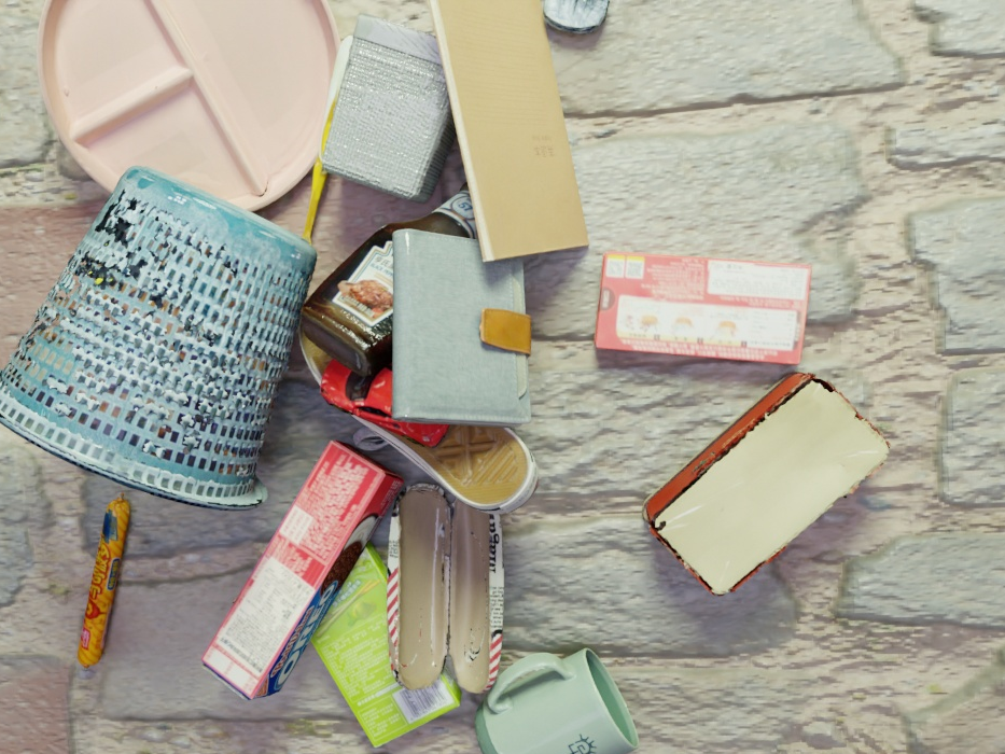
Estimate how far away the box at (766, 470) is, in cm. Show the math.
Endpoints: (679, 561), (854, 407)
True size ≈ 17.4 cm
Apparent size = √((854 - 679)² + (561 - 407)²) = 233 px
Focal length ≈ 990 px
Distance from the camera = focal length × true size / apparent size = 990 × 17.4 / 233 = 73.9 cm
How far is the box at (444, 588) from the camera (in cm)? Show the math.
Endpoints: (421, 483), (421, 689)
True size ≈ 16.1 cm
Apparent size = 689 - 483 = 206 px
Distance from the camera = focal length × true size / apparent size = 990 × 16.1 / 206 = 77.4 cm
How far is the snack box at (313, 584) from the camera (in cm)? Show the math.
Endpoints: (369, 458), (231, 688)
True size ≈ 21.3 cm
Apparent size = √((369 - 231)² + (688 - 458)²) = 268 px
Distance from the camera = focal length × true size / apparent size = 990 × 21.3 / 268 = 78.7 cm
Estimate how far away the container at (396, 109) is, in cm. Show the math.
Endpoints: (419, 31), (378, 190)
True size ≈ 12.4 cm
Apparent size = √((419 - 378)² + (190 - 31)²) = 164 px
Distance from the camera = focal length × true size / apparent size = 990 × 12.4 / 164 = 74.9 cm
